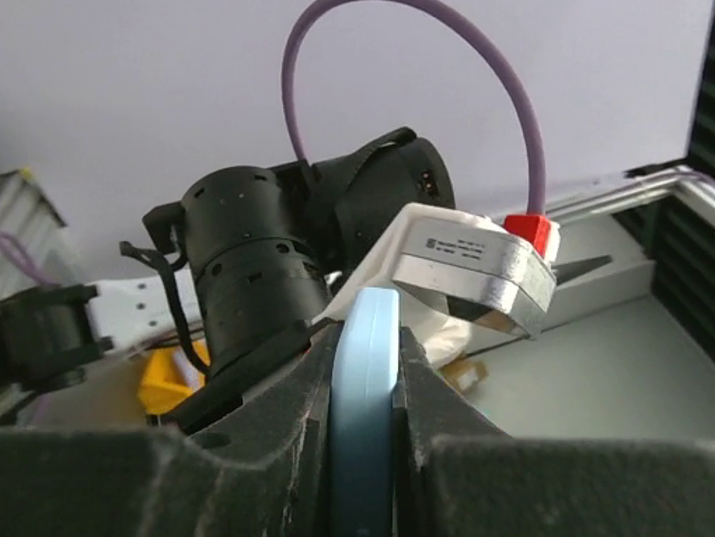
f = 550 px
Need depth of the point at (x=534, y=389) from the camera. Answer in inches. 107.9 in
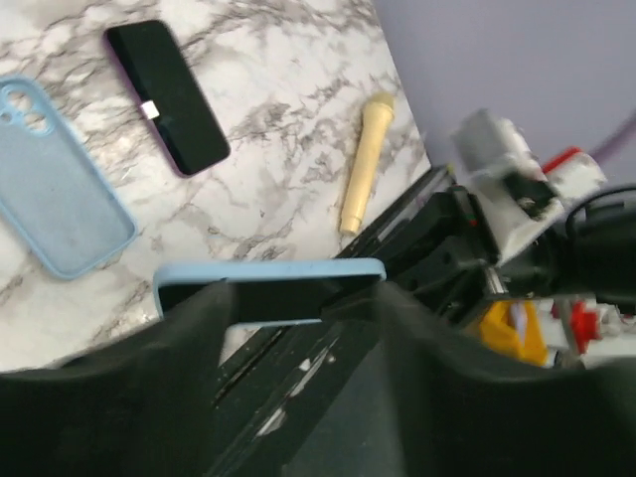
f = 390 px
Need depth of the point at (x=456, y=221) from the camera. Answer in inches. 9.4 in
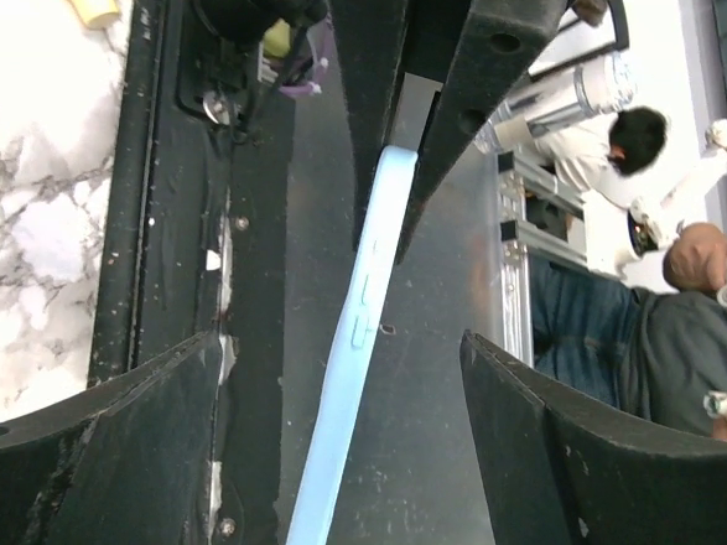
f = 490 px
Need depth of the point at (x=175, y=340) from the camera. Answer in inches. 14.0 in
